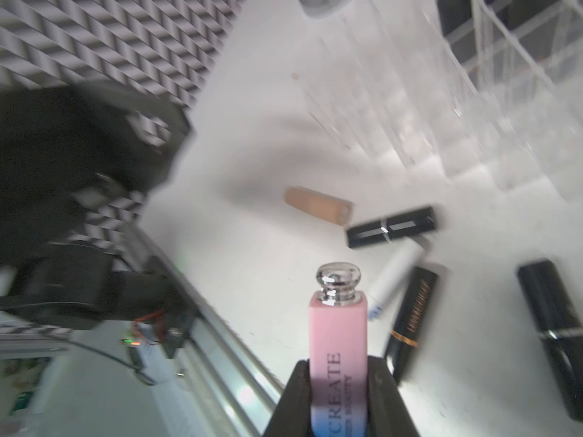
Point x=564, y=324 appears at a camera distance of 11 centimeters.
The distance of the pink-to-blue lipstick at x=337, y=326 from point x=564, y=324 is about 14 centimeters.
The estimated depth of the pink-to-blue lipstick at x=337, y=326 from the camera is 8 centimeters.
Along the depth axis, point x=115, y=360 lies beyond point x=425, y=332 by 24 centimeters.
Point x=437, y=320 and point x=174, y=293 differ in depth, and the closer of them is point x=437, y=320.
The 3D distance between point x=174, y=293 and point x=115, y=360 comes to 16 centimeters.
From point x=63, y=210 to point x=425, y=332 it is 24 centimeters.
